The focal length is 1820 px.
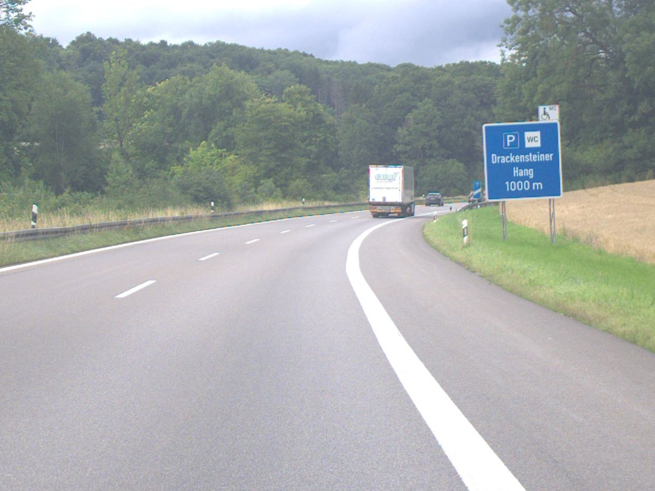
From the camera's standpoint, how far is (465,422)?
12.8 m

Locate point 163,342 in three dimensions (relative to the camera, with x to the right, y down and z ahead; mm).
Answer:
(-1755, 1036, 19418)

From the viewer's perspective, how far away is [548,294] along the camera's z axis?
1153 inches

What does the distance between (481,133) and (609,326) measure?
163 feet

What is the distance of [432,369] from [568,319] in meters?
7.22

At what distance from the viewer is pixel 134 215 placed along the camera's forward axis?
7110 centimetres

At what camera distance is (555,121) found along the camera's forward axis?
7153 centimetres

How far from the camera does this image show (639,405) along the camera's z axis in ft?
45.8

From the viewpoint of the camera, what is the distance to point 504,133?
71.5 meters

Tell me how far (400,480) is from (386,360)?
300 inches

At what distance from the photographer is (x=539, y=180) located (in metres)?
71.6

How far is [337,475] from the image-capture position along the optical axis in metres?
10.3

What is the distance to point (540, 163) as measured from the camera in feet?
235

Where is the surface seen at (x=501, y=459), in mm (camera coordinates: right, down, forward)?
(1048, 1279, 10977)

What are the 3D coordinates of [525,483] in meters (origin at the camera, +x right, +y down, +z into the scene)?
(1.09, 1.30, 10.06)
